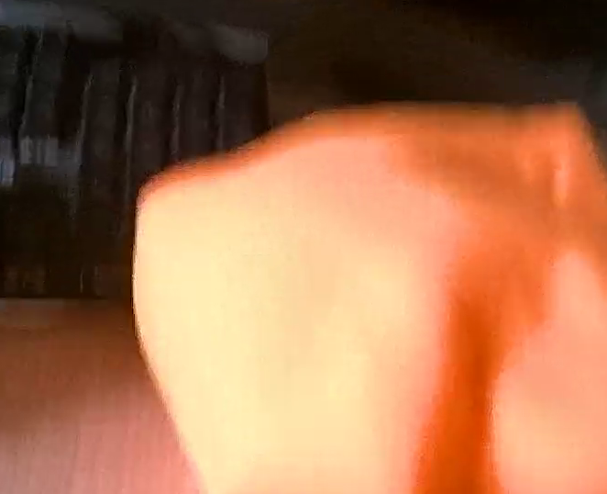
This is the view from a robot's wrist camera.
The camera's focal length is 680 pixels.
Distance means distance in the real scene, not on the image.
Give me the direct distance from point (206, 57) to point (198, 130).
46 mm.
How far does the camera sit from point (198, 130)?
266 mm.
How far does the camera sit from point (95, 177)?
242 mm.
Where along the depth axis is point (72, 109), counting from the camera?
252 mm.
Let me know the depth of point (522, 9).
256 mm.
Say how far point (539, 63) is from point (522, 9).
26 mm.
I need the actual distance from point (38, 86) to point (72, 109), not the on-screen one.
18 mm.
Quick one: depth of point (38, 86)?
252 mm.
